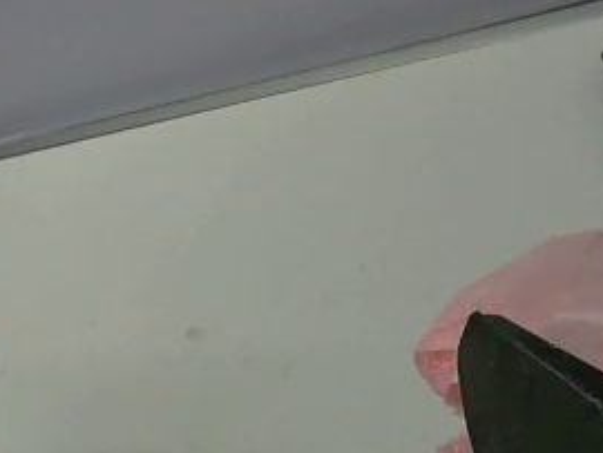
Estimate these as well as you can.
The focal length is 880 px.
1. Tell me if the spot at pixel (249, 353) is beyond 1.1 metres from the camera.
No.
